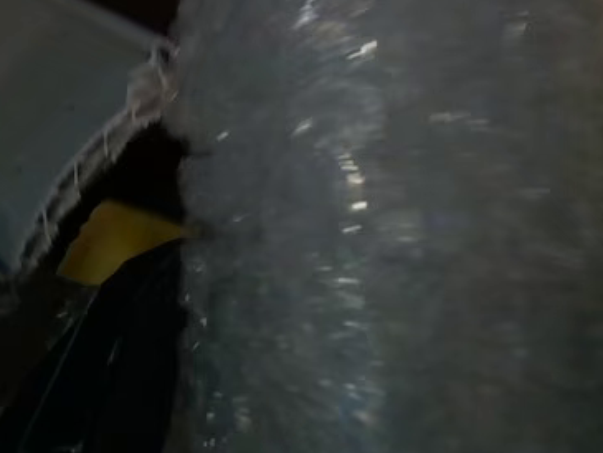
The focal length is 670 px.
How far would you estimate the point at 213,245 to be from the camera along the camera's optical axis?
0.09m

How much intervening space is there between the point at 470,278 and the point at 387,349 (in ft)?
0.04

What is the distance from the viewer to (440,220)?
78 mm

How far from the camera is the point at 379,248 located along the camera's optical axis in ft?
0.25

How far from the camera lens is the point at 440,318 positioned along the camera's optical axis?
7.8 cm

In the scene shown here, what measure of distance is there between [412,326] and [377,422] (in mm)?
11

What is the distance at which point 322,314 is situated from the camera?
0.08m

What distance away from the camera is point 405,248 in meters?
0.08

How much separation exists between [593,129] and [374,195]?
0.098 feet

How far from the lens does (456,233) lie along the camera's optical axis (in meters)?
0.08

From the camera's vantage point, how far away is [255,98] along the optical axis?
0.09 metres

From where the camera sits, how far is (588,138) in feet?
0.27

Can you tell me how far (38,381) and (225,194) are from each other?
0.103 feet

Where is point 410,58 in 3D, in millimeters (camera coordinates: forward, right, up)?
(79, 13, 20)

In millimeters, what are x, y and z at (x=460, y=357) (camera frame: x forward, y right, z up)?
(77, 18, -15)

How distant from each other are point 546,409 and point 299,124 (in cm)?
4.3

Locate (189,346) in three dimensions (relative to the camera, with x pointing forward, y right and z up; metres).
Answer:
(0.092, -0.015, -0.016)
